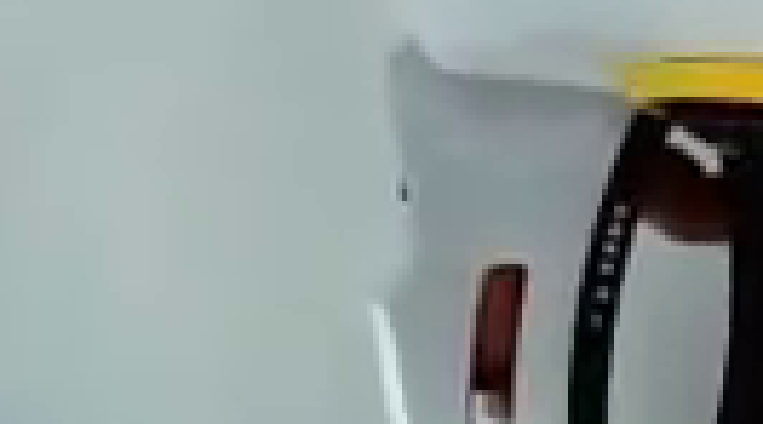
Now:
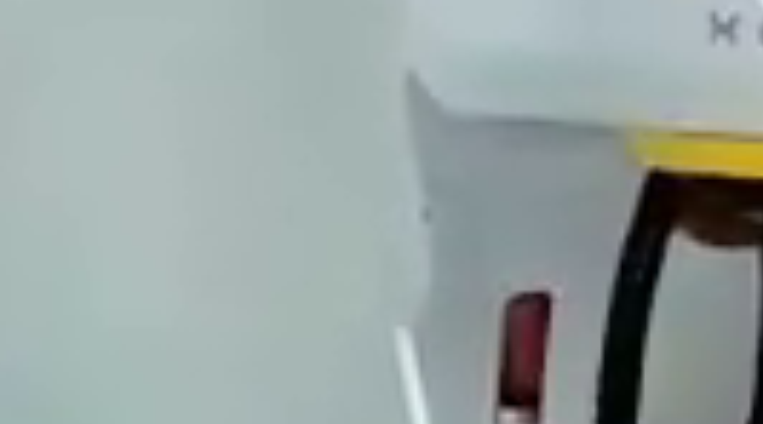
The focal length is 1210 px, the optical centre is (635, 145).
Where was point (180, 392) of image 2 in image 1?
[180, 380]
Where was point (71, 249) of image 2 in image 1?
[79, 245]
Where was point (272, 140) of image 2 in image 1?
[273, 143]
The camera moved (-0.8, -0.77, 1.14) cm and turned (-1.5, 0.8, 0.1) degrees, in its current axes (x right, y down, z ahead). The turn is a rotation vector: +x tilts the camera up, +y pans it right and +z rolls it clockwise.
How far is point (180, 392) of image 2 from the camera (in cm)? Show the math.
In image 1: (180, 380)
Lens distortion: too large to triangulate
Depth: about 26.9 cm
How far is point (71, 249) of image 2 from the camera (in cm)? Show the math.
In image 1: (79, 245)
Lens distortion: too large to triangulate
Depth: about 29.7 cm
